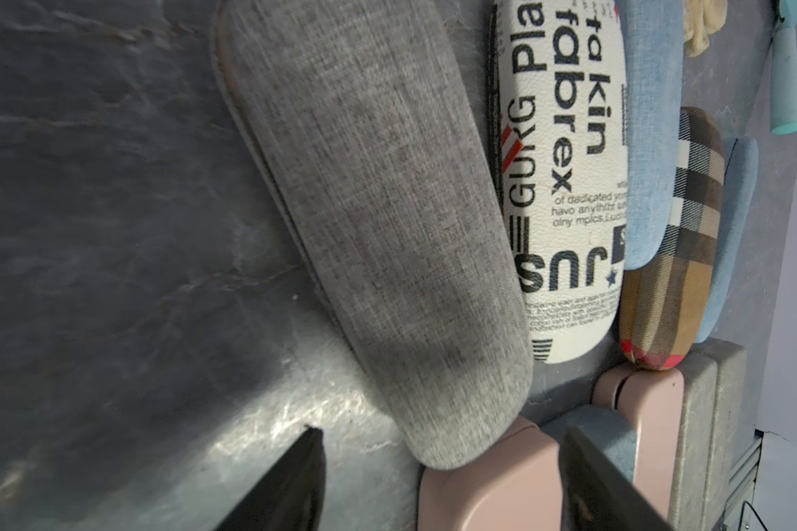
Question: How far is the white newsprint-patterned oval case near (558, 54) from where the picture was taken, in cm?
Answer: 12.7 cm

Question: The white newsprint-patterned oval case near (558, 54) on the left side of the tool?
Answer: no

Question: Am I supposed to move up or down in my camera frame to point at the white newsprint-patterned oval case near (558, 54)?
Answer: up

